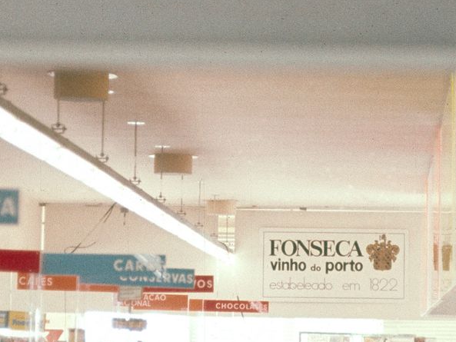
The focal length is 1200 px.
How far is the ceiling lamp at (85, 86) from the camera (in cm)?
755.5
